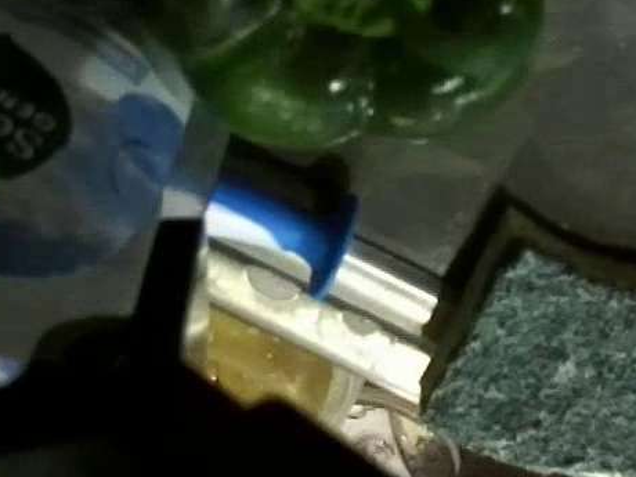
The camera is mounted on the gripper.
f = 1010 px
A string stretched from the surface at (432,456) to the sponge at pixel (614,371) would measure 25 cm.
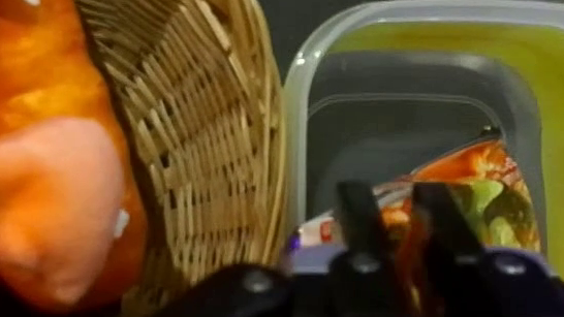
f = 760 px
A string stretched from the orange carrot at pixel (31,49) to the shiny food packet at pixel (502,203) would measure 15 cm.
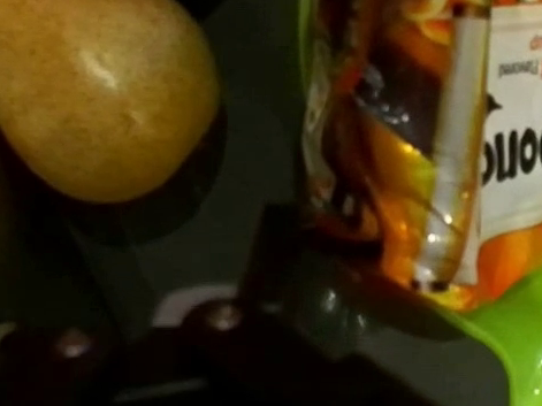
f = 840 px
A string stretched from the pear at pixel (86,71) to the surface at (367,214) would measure 12 cm.
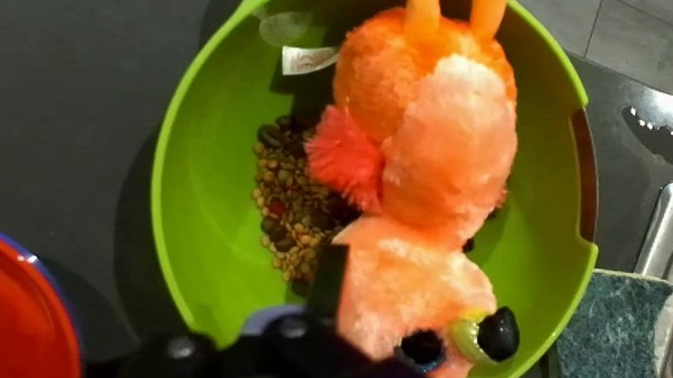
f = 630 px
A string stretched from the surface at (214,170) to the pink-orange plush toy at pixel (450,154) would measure 12 cm.
